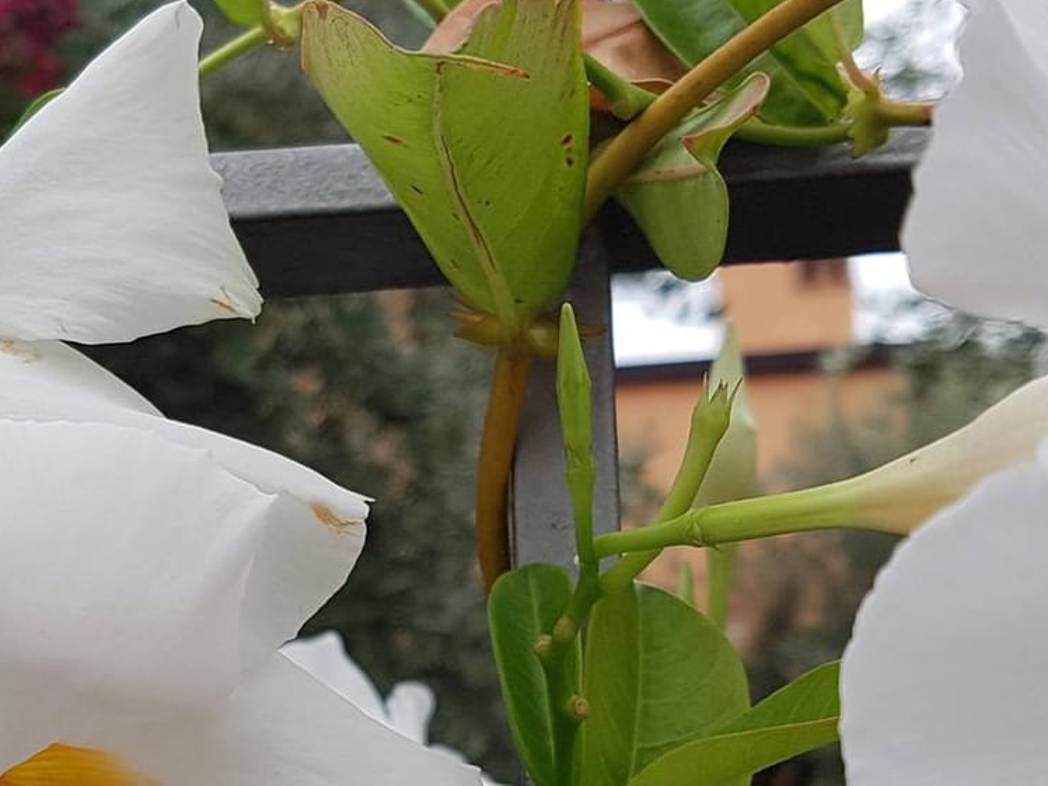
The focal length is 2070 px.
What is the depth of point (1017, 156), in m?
0.150
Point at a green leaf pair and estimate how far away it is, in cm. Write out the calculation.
Location: (475, 140)
Endpoints: (334, 4), (556, 299)
Size in the image = √((556 − 334)² + (299 − 4)²) = 369 px
Physical size ≈ 3.5 cm
Distance = focal length × physical size / size in the image = 2070 × 3.5 / 369 = 19.6 cm
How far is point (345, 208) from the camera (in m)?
0.239
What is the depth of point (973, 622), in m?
0.134
